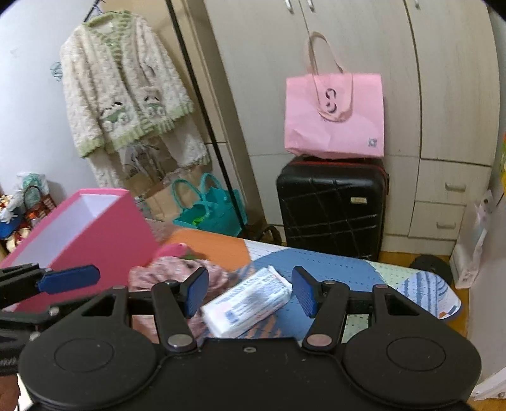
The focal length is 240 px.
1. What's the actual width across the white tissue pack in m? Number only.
0.041
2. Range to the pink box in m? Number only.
0.262
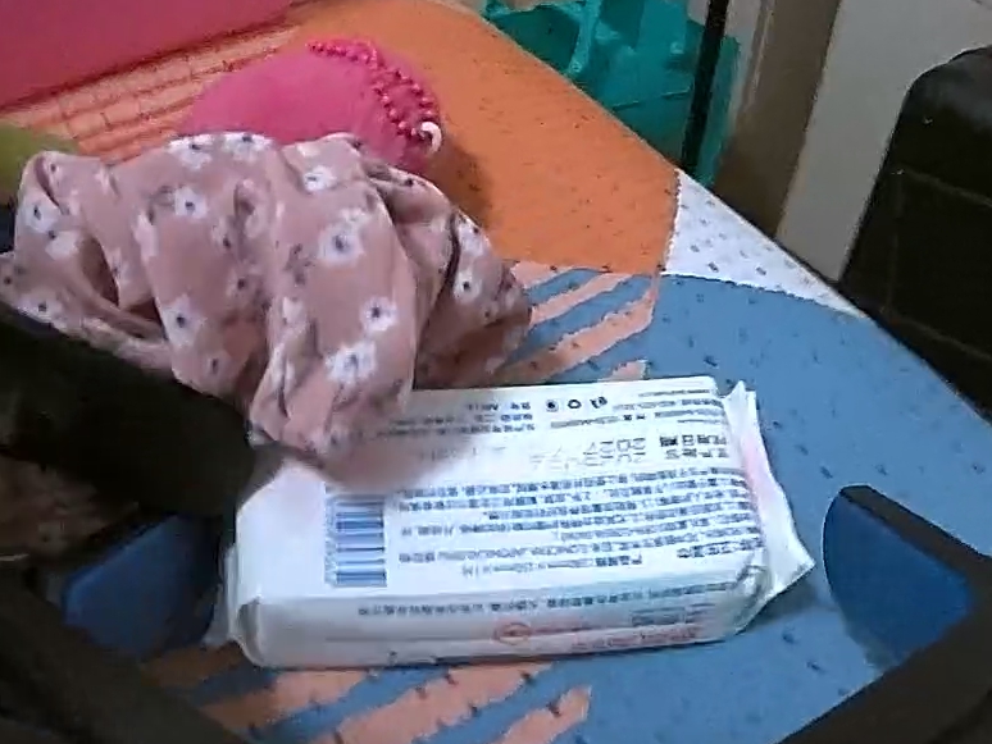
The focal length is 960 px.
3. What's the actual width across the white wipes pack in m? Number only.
0.040
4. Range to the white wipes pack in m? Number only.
0.128
